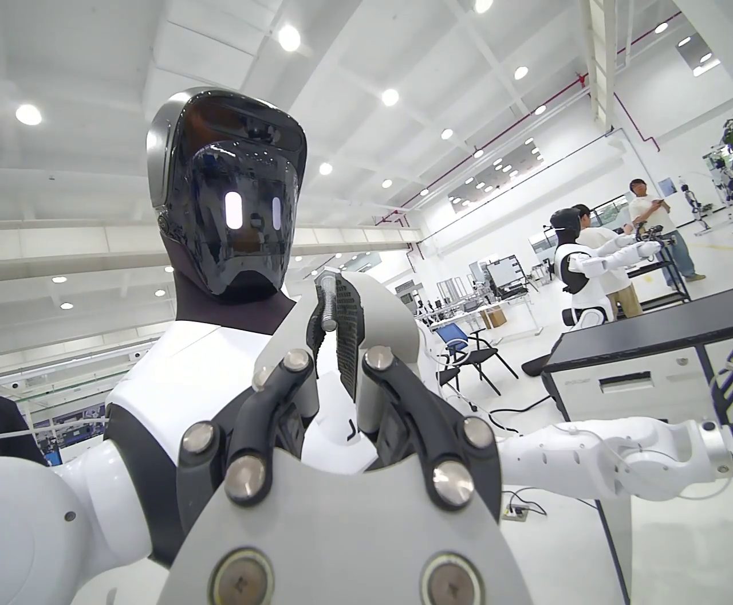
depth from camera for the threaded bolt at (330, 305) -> approximately 0.12 m
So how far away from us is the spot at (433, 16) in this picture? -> approximately 3.05 m
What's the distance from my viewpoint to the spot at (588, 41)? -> approximately 3.53 m
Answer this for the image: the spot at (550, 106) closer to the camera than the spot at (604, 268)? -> no
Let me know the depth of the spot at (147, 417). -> approximately 0.21 m
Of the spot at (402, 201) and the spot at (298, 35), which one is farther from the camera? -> the spot at (402, 201)
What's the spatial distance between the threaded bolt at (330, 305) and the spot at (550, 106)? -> approximately 7.26 m
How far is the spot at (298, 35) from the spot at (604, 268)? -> approximately 3.58 m
